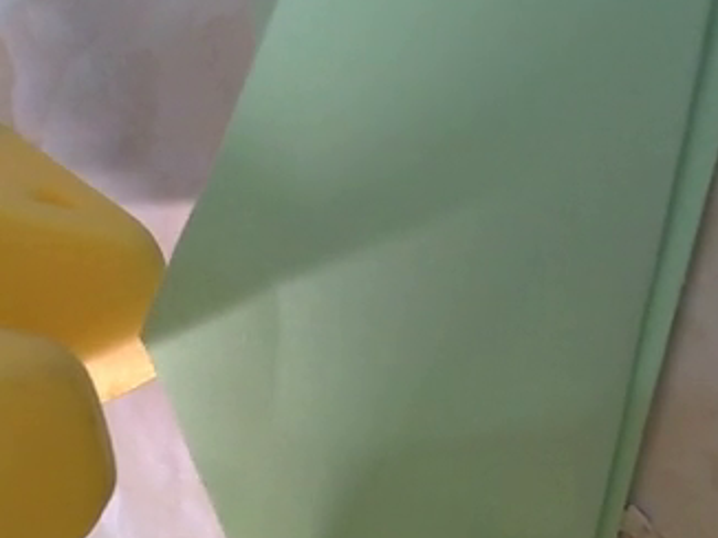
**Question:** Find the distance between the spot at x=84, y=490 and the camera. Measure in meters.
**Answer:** It's about 0.082 m away.

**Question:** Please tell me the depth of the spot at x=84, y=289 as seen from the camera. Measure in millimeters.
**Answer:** It's roughly 92 mm from the lens.

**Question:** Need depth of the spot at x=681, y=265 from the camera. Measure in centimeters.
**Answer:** Approximately 8.0 cm.

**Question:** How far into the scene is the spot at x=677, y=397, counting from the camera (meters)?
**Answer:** Roughly 0.083 m.

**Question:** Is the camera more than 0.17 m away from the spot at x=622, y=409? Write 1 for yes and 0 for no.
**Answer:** 0

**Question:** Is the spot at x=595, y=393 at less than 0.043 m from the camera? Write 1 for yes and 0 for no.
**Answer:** 0

